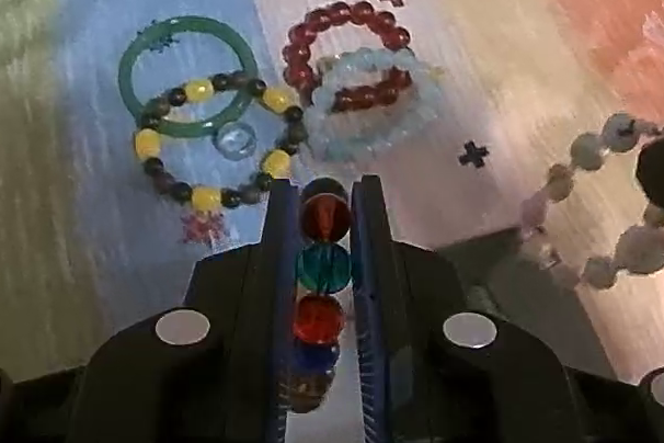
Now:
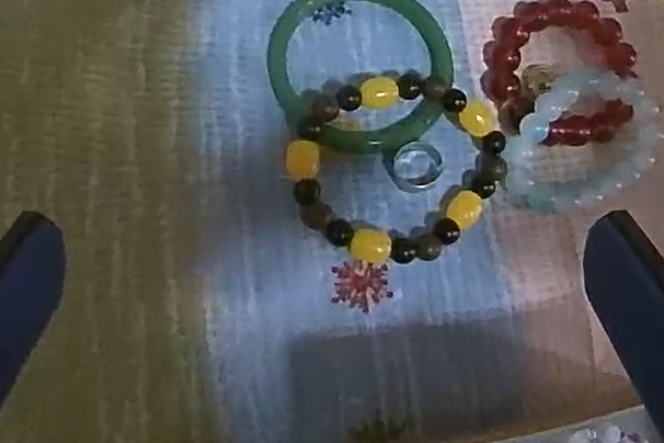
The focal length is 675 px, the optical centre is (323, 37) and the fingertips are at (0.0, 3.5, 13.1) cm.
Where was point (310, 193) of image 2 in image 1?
[155, 167]
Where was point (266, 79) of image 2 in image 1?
[119, 97]
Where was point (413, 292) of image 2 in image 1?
[244, 228]
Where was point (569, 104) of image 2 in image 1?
[350, 77]
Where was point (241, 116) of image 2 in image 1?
[103, 125]
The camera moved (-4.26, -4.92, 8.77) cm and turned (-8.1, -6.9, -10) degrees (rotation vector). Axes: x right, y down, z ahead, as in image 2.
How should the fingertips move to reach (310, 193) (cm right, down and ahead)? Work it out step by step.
Match in image 1: (155, 167)
Lens distortion: small
Corrected for the turn = (155, 167) rotated by (8.1, 6.9, 10) degrees = (230, 46)
Disparity in y = 46 - 193 = -147 px
Pixels from centre = 46 - 37 = 9 px
Depth = (focal length * move down - pixels from centre * move ahead) / disparity = (675 * (-4.92) - 9 * 8.77) / (-147) = (-3321 - 78.93) / (-147) = -3399.93 / (-147) = 23.1 cm
Right of the camera = (x - centre x) * depth / focal length = (310 - 323) * 23.1 / 675 = -0.4 cm
Down from the camera = (y - centre y) * depth / focal length = (193 - 37) * 23.1 / 675 = 5.3 cm
Offset = (right, down, depth) - fingertips = (-0.4, 5.3, 23.1) - (0.0, 3.5, 13.1) = (-0.4, 1.8, 10.0) cm
Between the fingers? no
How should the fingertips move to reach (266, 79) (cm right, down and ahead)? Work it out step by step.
Match in image 1: (119, 97)
Lens distortion: small
Corrected for the turn = (119, 97) rotated by (8.1, 6.9, 10) degrees = (206, -27)
Disparity in y = -27 - 79 = -106 px
Pixels from centre = -27 - 37 = -64 px
Depth = (focal length * move down - pixels from centre * move ahead) / disparity = (675 * (-4.92) - (-64) * 8.77) / (-106) = (-3321 - (-561.28)) / (-106) = -2759.72 / (-106) = 26.0 cm
Right of the camera = (x - centre x) * depth / focal length = (266 - 323) * 26.0 / 675 = -2.2 cm
Down from the camera = (y - centre y) * depth / focal length = (79 - 37) * 26.0 / 675 = 1.6 cm
Offset = (right, down, depth) - fingertips = (-2.2, 1.6, 26.0) - (0.0, 3.5, 13.1) = (-2.2, -1.9, 12.9) cm
Between the fingers? no
